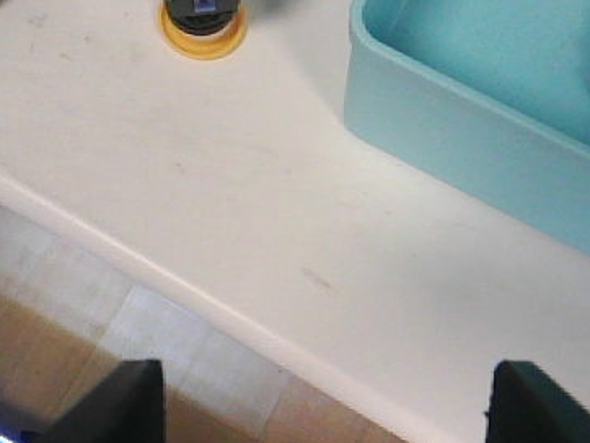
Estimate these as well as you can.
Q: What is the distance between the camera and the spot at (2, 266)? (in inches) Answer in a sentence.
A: Measured from the camera, the spot at (2, 266) is 43.8 in away.
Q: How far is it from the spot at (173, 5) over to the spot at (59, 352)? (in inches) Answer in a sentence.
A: As the crow flies, the spot at (173, 5) to the spot at (59, 352) is 33.7 in.
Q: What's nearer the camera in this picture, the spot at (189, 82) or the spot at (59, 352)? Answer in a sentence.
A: Measured from the camera, the closer of the spot at (189, 82) and the spot at (59, 352) is the spot at (189, 82).
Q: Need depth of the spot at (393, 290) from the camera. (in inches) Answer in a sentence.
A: The distance from the camera to the spot at (393, 290) is 13.6 in.
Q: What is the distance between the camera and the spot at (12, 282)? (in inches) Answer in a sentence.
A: From the lens, the spot at (12, 282) is about 43.6 in away.
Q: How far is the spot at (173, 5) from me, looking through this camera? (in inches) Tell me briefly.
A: The spot at (173, 5) sits 12.5 in from the camera.
